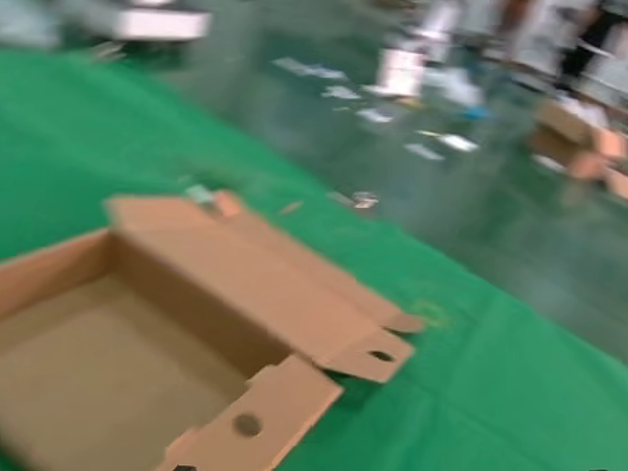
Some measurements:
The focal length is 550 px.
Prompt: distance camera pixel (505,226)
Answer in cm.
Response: Roughly 298.5 cm from the viewpoint.

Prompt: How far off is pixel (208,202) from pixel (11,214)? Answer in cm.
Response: Roughly 21.8 cm in a straight line.

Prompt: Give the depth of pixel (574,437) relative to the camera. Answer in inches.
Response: The depth is 21.4 in.

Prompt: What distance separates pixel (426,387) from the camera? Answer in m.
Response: The depth is 0.541 m.

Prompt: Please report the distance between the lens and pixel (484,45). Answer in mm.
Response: 5304 mm.

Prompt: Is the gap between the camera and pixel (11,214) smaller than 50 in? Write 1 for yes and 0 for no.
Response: 1

